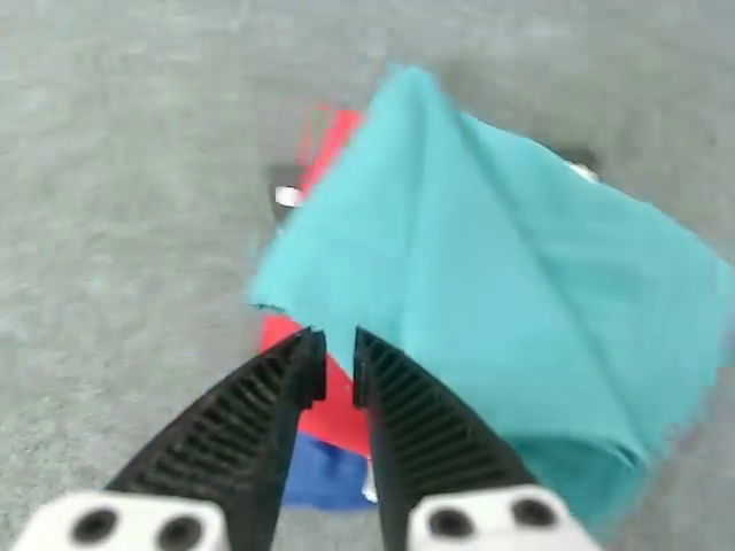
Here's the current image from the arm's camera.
1. How far is the surface at (699, 423) from where the picture was taken, in inches?
11.5
2. How far does the surface at (64, 240) lie from the point of view of this shot, in inches?
10.9
3. For the log: distance between the surface at (302, 64) and the surface at (59, 115), in inches?
5.1
4. Which lies at the greater depth: the surface at (302, 64) or the surface at (380, 396)?
surface at (302, 64)
5. What's the camera depth reading for the surface at (59, 115), in inches?
10.8
6. Is the surface at (35, 503) more remote from the camera than the surface at (431, 398)? Answer yes or no.
yes
